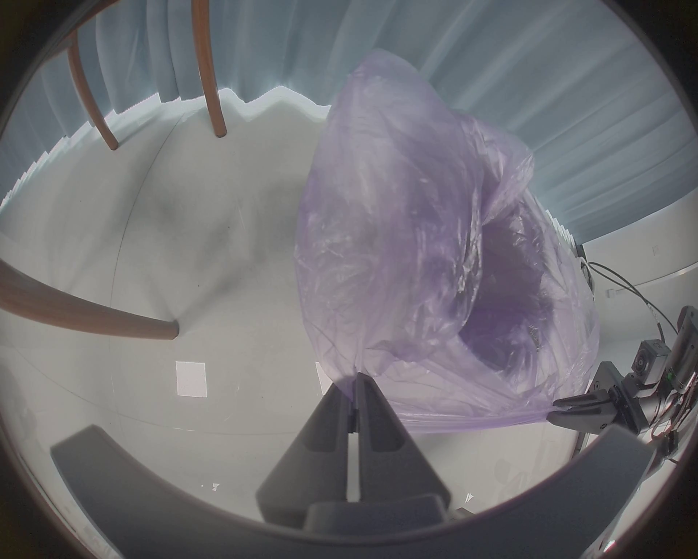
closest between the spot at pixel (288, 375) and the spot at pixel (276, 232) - the spot at pixel (288, 375)
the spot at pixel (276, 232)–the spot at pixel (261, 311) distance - 137 mm
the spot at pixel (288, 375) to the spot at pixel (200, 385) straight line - 139 mm
